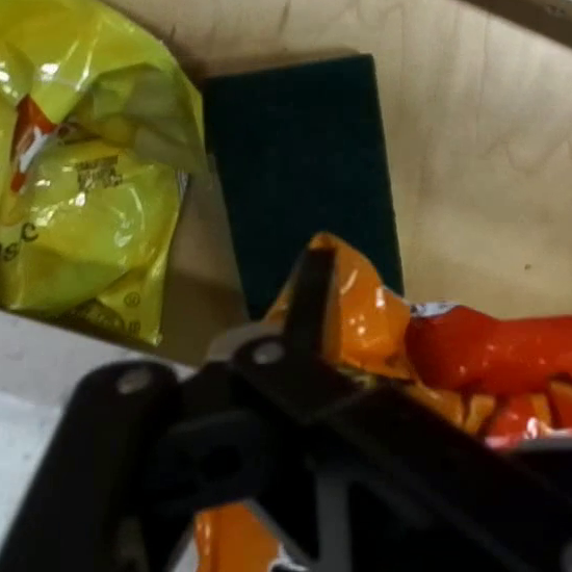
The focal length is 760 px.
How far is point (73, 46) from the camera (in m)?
0.259
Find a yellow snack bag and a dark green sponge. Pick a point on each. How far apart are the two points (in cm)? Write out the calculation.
Yellow snack bag: at (59, 177), depth ≈ 29.1 cm
Dark green sponge: at (300, 147), depth ≈ 30.7 cm
Difference in the image plane ≈ 9.1 cm
Depth difference = 30.7 - 29.1 = 1.6 cm
Total distance = √(difference in the image plane² + depth difference²) = √(9.1² + 1.6²) = 9.2 cm
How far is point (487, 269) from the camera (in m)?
0.355
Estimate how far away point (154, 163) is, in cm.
31.1
